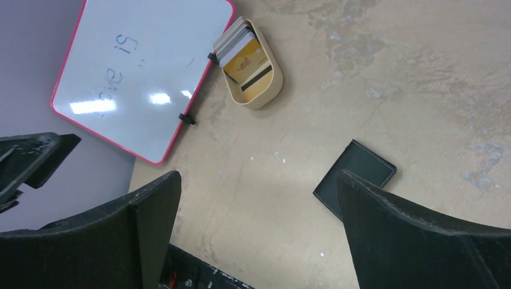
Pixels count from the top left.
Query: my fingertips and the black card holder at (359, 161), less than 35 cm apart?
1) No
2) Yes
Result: 2)
